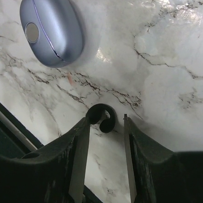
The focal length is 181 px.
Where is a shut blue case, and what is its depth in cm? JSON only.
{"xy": [51, 26], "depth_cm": 13.4}
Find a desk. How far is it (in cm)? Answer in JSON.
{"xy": [186, 56], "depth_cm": 12.5}
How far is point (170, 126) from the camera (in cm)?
14.1
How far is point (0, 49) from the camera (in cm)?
20.1
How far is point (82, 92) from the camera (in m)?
0.168
